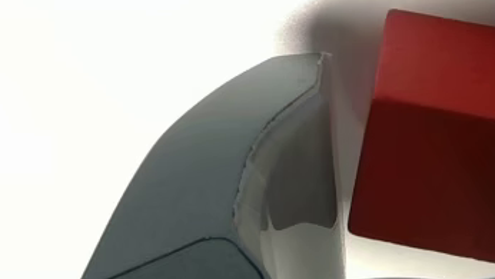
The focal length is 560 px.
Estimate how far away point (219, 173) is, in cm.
8.6
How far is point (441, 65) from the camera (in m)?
0.116
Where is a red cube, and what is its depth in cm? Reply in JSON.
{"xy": [469, 138], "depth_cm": 10.6}
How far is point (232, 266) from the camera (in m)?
0.072
